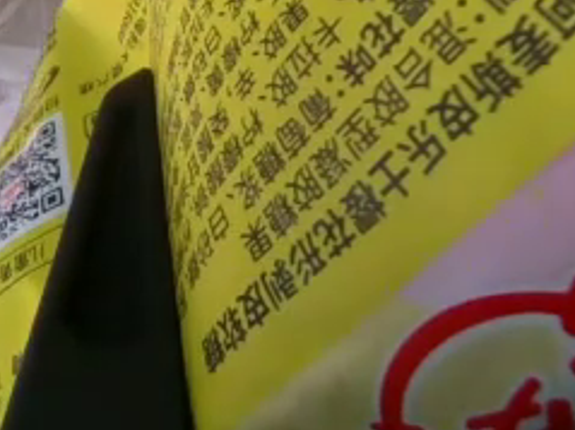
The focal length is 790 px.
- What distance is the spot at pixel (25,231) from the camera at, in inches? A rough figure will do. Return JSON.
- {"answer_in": 4}
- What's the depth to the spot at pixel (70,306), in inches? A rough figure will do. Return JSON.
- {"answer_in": 3}
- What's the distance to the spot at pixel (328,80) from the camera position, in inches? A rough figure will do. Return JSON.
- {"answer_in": 3}
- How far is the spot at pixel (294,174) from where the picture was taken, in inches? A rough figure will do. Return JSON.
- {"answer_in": 3}
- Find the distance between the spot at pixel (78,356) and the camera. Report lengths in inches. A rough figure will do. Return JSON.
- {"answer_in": 3}
